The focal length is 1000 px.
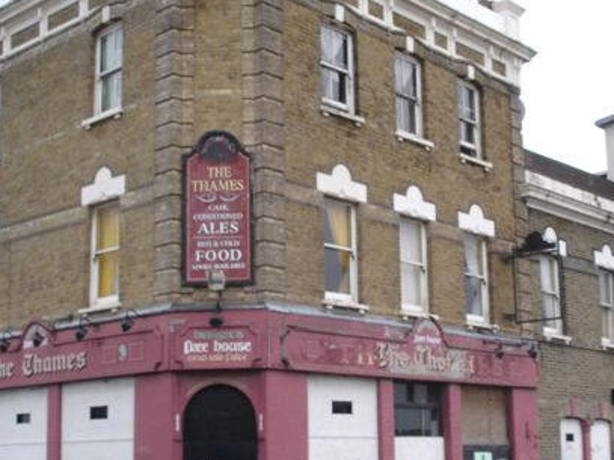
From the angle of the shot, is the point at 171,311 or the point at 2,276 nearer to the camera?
the point at 171,311

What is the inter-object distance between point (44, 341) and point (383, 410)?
6.28 metres

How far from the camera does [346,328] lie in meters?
17.1

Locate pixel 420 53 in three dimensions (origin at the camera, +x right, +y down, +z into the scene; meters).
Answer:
(2.27, -3.54, 20.26)

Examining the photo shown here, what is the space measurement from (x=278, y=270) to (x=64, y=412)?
491 cm

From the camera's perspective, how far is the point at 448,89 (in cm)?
2098

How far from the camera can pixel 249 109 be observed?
16.6 metres

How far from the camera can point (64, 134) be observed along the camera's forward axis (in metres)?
18.9

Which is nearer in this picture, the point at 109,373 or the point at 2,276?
the point at 109,373

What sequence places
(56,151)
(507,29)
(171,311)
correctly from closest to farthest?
(171,311), (56,151), (507,29)

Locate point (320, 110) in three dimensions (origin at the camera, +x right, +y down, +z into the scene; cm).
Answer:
(24, -209, 1770)

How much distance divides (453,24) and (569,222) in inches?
236

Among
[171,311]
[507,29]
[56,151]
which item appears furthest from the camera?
[507,29]

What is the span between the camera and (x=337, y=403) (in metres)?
16.9

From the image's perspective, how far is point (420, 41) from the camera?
2033 centimetres

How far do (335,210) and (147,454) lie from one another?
539cm

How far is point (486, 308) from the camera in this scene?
20912 millimetres

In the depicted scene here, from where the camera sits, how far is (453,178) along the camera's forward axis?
20520 mm

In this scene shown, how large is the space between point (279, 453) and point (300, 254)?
3.34m

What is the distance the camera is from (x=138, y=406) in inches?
636

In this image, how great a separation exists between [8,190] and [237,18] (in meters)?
6.27

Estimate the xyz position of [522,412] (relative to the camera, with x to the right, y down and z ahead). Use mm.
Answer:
(4578, 3871, 21043)

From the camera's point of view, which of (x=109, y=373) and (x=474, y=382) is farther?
(x=474, y=382)
